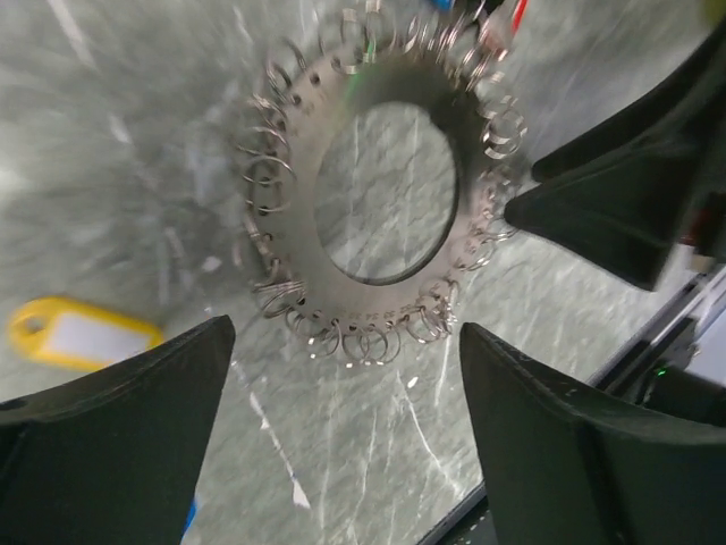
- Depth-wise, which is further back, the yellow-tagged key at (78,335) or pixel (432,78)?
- pixel (432,78)
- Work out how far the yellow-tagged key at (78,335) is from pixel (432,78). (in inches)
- 7.3 inches
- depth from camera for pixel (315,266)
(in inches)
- 8.0 inches
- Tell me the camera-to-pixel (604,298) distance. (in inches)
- 14.8 inches
